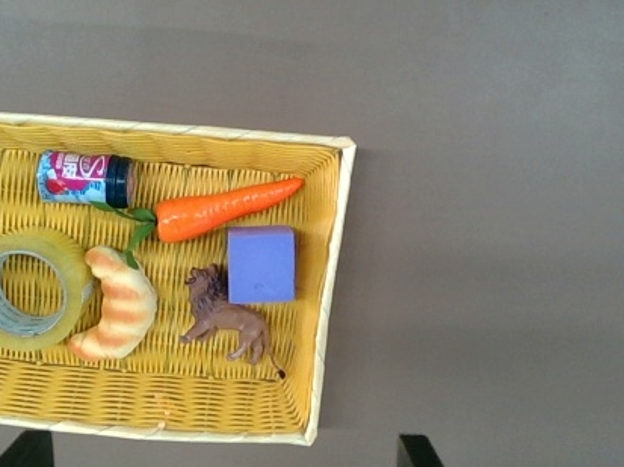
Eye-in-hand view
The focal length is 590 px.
Is the toy carrot neither right of the centre nor in the exact middle of the photo?
(1) no
(2) yes
Answer: 2
Suppose a sheet of paper hides the photo's left half. Would most of the toy carrot be hidden?
(1) no
(2) yes
Answer: 2
